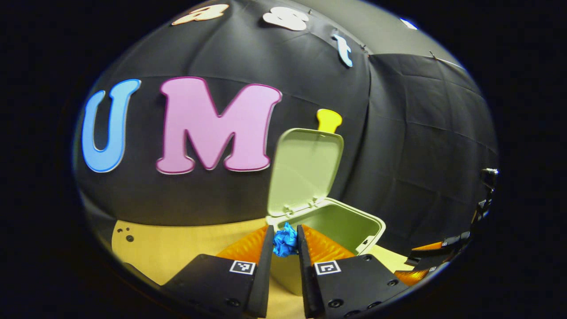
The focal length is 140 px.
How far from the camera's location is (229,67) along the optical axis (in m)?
0.313

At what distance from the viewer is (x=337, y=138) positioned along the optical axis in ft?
1.029

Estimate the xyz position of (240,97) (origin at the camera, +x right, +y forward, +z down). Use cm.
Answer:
(-13.0, 36.8, -22.2)

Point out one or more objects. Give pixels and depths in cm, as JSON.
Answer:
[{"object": "bin", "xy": [354, 230], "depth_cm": 28.4}, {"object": "crumpled paper", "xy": [285, 239], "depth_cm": 12.0}]

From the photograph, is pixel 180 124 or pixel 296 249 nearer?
pixel 296 249

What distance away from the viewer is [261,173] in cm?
48.8

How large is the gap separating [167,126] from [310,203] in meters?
0.451

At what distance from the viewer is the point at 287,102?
45.2 cm

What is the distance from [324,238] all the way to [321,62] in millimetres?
696

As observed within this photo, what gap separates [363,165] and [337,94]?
50.1cm

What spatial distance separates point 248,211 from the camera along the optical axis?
0.535 metres

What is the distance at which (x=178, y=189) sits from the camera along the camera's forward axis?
0.351m

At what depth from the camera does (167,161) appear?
0.306 metres

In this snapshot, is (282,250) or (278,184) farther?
(278,184)

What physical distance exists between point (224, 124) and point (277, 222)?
326mm

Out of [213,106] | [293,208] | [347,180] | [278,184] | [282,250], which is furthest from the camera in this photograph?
[347,180]

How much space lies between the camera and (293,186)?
11.07 inches

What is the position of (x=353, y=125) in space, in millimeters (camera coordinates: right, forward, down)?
(385, 704, -240)
